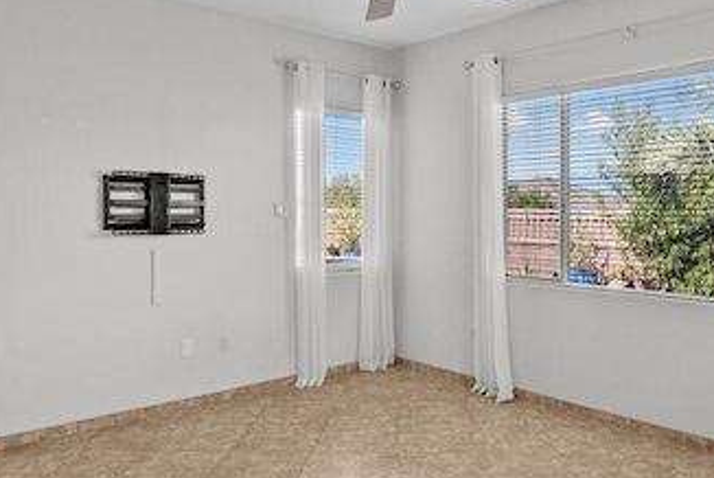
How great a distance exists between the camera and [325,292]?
5.29 metres

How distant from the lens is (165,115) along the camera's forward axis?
465 centimetres

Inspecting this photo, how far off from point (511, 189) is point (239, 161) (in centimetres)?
215

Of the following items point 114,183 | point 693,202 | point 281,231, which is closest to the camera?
point 693,202

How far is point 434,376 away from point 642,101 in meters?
2.84

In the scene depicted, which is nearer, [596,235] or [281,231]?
[596,235]

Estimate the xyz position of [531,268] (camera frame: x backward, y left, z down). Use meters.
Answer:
(-4.72, -1.37, 0.23)

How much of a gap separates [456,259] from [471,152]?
3.03 feet

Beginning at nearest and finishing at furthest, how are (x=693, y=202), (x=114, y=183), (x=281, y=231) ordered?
(x=693, y=202)
(x=114, y=183)
(x=281, y=231)

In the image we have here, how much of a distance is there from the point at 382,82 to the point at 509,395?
115 inches

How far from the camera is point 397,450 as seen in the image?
151 inches

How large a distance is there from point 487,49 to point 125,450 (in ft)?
12.6

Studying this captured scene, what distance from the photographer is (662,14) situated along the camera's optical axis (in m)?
3.75

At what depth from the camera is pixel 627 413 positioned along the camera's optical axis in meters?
4.04

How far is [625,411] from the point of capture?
13.3 feet

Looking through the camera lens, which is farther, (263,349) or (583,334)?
(263,349)

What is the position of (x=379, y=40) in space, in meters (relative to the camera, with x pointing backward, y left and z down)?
(-5.56, -0.23, -1.77)

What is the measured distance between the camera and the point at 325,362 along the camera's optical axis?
5.28 meters

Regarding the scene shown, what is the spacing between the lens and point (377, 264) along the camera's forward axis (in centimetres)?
558

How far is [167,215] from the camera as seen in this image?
4646 millimetres

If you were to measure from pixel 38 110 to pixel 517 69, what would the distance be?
331 centimetres

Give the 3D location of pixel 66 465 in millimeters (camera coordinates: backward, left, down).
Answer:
(-3796, 1626, 1292)

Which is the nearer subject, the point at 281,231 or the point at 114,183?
the point at 114,183
